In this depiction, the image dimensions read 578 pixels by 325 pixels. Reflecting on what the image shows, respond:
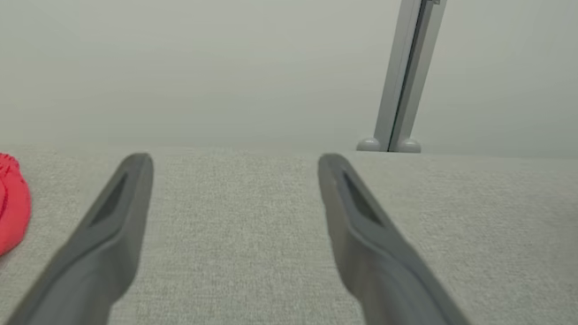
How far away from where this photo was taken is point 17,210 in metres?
0.299

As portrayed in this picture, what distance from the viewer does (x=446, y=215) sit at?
1.164 feet

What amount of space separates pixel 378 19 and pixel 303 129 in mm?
211

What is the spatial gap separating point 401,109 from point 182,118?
1.214ft

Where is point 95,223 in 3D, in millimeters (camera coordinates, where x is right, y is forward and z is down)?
(-37, 81, 12)

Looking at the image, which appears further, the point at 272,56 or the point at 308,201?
the point at 272,56

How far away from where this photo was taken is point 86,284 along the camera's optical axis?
0.069m

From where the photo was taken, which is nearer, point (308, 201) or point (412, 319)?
point (412, 319)

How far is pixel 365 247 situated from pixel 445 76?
69.3 centimetres

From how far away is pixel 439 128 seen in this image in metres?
0.761

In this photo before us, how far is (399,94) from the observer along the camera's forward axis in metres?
0.733

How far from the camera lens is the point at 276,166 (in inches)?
15.99

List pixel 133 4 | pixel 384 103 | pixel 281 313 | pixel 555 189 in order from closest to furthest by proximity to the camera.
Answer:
pixel 281 313 < pixel 555 189 < pixel 133 4 < pixel 384 103

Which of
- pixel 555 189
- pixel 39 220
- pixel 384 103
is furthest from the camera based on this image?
pixel 384 103

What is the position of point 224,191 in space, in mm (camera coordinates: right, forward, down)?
(-54, 359, 24)

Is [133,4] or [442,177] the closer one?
[442,177]

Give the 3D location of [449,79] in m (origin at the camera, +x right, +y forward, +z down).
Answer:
(0.258, 0.718, -0.134)

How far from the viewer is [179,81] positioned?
2.221 feet

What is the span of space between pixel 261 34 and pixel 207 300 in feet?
1.586

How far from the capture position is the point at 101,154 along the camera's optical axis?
40.5 centimetres

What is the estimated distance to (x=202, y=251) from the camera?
0.947 feet

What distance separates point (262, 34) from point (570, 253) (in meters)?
0.480

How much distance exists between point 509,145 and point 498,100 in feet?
0.304
